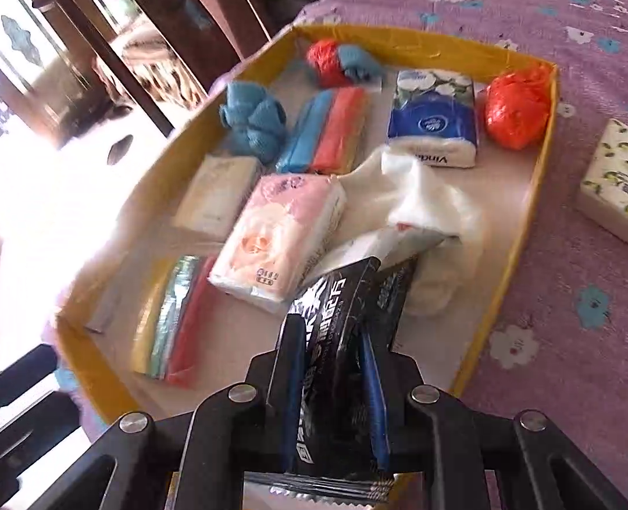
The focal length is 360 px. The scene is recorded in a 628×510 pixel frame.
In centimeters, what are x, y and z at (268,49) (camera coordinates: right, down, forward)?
(-4.1, -17.4, 26.8)

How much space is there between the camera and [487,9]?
28.0cm

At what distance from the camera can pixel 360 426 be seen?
10.2cm

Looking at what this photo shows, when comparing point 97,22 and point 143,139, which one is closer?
point 143,139

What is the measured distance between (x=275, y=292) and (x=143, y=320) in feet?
0.31

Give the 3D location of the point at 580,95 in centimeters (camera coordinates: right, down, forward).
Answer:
(20.6, -12.0, 19.8)

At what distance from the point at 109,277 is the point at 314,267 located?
15.9 centimetres

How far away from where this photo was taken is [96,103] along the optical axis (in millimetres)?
2277

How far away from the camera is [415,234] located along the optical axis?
0.451 feet

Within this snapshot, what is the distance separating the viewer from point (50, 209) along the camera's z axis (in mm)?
1860

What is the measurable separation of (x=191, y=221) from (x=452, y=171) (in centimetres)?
17.0

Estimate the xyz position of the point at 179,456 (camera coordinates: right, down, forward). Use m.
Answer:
(-0.031, 0.046, 0.068)

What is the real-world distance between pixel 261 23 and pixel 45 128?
8.136ft

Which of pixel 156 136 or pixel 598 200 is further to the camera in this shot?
pixel 156 136

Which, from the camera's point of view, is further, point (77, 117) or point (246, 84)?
point (77, 117)

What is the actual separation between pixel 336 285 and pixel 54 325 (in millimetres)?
199

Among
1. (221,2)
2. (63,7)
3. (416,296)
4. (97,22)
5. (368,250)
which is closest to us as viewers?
(368,250)

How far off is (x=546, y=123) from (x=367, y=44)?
158 mm

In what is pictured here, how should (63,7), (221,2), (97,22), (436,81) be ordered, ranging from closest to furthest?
(436,81), (63,7), (221,2), (97,22)

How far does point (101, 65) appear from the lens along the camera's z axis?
189.2 cm

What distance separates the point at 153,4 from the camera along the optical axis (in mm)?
564

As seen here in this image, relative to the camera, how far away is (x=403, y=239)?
5.36 inches

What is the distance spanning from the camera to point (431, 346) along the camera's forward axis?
0.533ft
